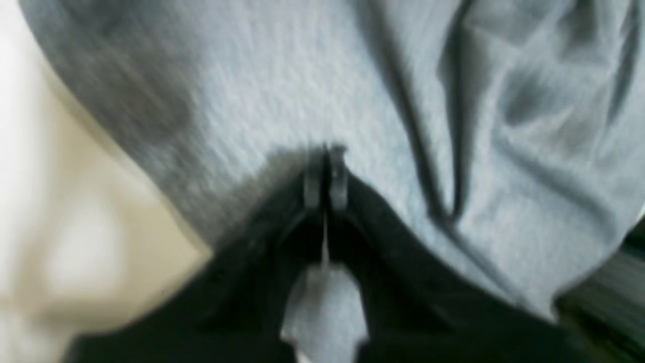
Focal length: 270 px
**I'd like the distance from the camera to the spot at pixel (164, 276). (Unit: mm) Format: JSON**
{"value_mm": 108}

**what depth is the spot at pixel (274, 91) at
(Unit: mm) Format: JSON**
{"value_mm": 104}

**How far from the camera would you say the spot at pixel (11, 227) is, in mm? Format: JSON**
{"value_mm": 90}

**Range to the spot at pixel (69, 153), in mm? Format: JSON**
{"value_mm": 89}

**Determine whether the spot at pixel (12, 295) is positioned at a distance of less than 180 mm from the camera. Format: JSON**
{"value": true}

**In this picture, how far from the camera is the spot at pixel (182, 106), in mm? Format: JSON**
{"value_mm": 95}

**How far into the scene is the spot at pixel (61, 304), counting from the camera, in mm? Format: JSON**
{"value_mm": 102}

